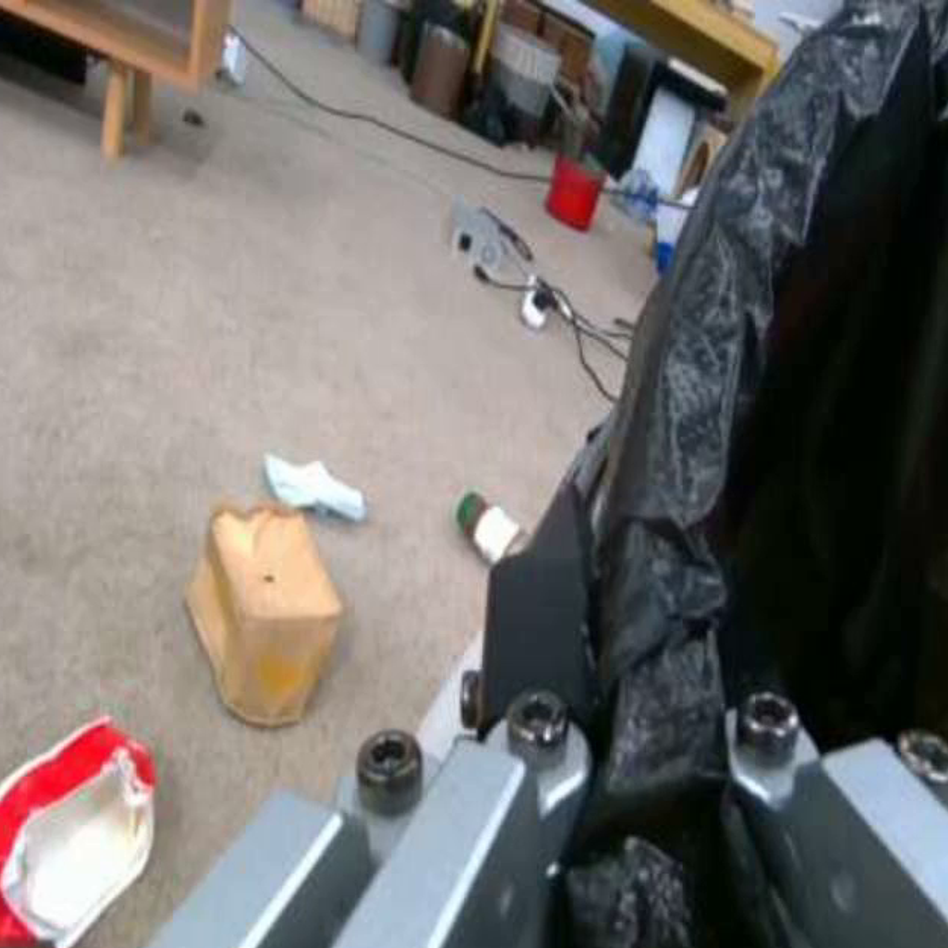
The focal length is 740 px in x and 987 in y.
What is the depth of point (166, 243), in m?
1.27
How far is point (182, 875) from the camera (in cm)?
53.8
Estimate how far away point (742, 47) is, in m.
3.48
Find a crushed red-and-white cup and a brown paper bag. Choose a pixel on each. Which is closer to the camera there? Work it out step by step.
Crushed red-and-white cup: at (21, 844), depth ≈ 44.6 cm
Brown paper bag: at (264, 612), depth ≈ 64.0 cm
Comparison: 44.6 < 64.0
Closer to the camera: crushed red-and-white cup
